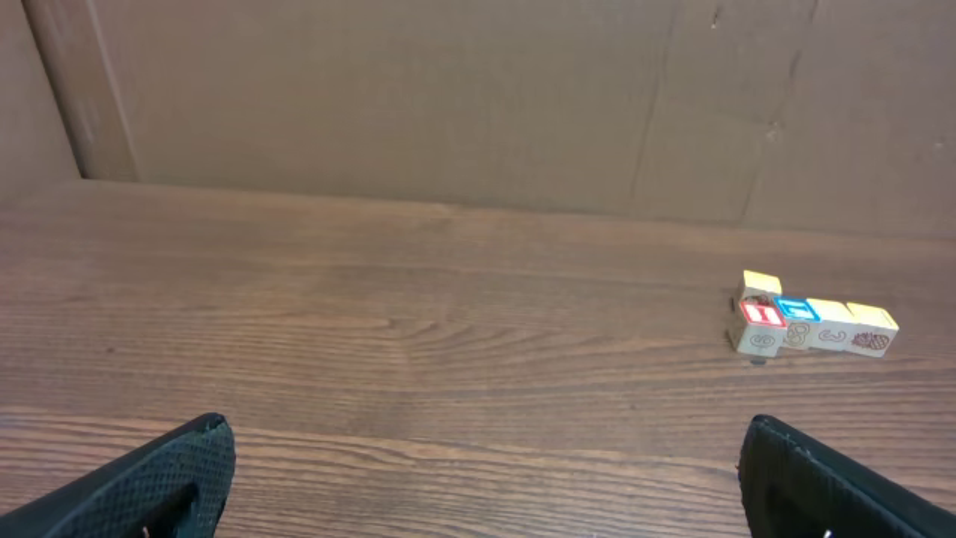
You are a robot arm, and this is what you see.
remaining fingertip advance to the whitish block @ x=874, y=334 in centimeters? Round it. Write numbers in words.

Twenty-six centimetres.

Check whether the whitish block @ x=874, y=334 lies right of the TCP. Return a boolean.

True

